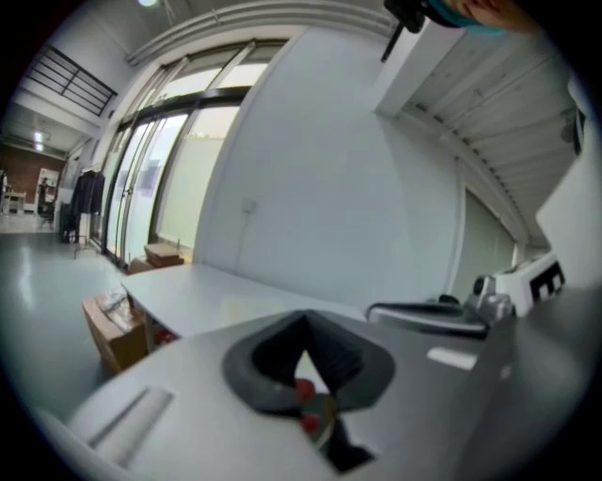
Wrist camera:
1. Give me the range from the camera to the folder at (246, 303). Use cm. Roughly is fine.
It's roughly 53 cm from the lens.
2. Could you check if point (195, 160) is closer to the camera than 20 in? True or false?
False
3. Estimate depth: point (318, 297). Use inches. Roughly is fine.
Close to 38 in.
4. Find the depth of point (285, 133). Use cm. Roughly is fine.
Point (285, 133) sits about 95 cm away.
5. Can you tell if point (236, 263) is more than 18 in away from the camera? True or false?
True
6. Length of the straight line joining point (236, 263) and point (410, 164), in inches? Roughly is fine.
About 65 in, straight-line.
